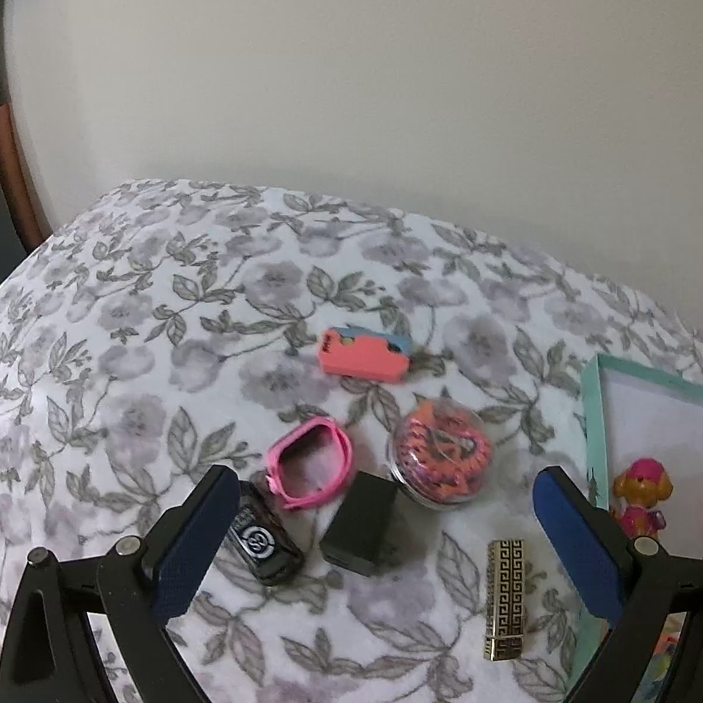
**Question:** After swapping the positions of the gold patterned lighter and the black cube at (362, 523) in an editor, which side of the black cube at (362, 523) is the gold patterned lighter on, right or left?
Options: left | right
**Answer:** left

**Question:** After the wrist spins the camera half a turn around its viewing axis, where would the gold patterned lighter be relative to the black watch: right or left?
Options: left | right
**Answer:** left

